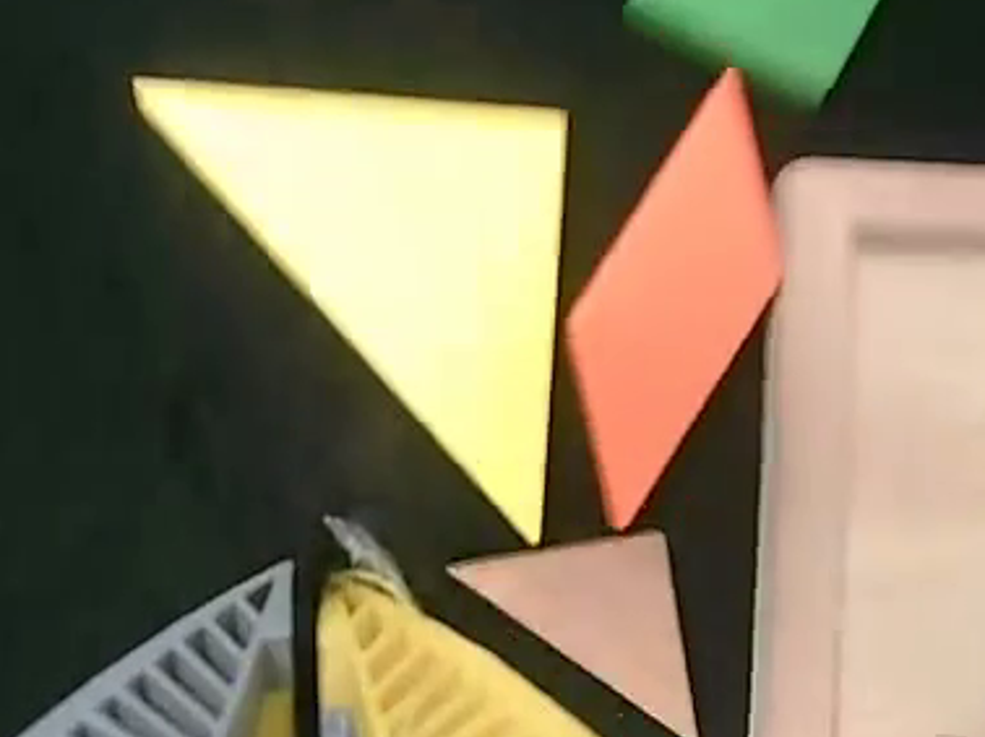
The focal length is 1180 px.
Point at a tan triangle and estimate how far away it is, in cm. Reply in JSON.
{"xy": [603, 615], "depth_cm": 18.4}
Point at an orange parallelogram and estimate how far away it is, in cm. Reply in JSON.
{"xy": [676, 298], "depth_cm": 18.1}
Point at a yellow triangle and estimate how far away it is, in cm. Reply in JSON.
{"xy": [394, 256], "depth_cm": 18.3}
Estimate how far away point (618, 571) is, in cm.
18.4
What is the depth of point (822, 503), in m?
0.19
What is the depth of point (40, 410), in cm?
18.6
